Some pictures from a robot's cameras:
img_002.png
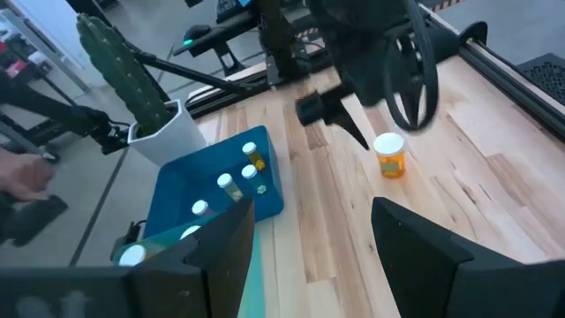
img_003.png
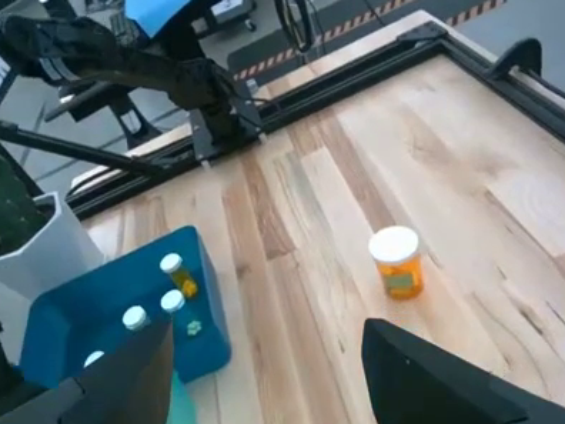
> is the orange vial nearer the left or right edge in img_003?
right
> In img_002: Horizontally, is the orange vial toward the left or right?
right
